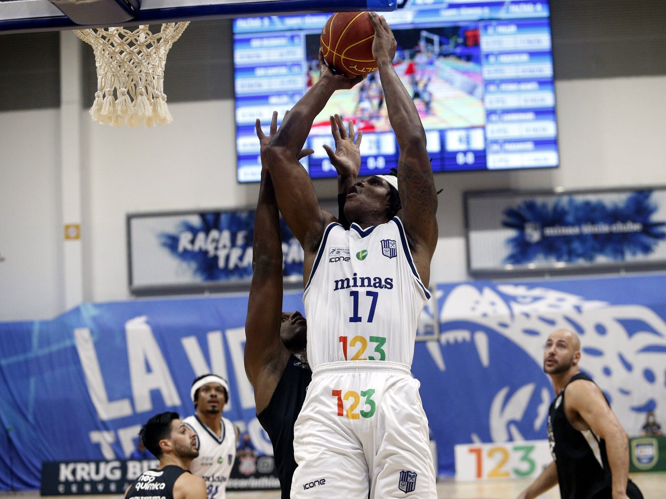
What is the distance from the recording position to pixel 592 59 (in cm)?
1277

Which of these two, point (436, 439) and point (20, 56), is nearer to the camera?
point (436, 439)

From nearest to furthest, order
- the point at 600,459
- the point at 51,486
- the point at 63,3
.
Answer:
the point at 63,3 → the point at 600,459 → the point at 51,486

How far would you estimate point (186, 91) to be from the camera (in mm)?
13071

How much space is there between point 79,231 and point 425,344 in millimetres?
6206

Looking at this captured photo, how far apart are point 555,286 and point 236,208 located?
5390mm

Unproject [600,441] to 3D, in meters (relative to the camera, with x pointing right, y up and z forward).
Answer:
(1.54, -1.11, 4.23)

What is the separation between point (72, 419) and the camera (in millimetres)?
11332

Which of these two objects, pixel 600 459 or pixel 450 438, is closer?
pixel 600 459

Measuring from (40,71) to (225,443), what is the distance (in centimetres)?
967

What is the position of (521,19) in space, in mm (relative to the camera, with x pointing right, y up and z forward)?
(3014, 3675, 11778)

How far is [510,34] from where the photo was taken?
1174 centimetres

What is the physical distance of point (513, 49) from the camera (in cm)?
1173

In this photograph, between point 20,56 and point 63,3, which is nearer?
point 63,3

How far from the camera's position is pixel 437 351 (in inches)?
430

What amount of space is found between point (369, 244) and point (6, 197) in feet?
39.4

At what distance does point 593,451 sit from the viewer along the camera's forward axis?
14.1 ft

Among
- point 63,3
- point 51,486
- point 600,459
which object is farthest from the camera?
point 51,486

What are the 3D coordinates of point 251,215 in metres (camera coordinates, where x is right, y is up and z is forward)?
(-1.37, 0.57, 12.51)

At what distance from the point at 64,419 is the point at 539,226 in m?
8.10

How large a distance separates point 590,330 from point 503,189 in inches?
112

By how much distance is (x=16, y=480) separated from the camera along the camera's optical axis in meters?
11.4

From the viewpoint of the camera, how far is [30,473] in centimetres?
1136
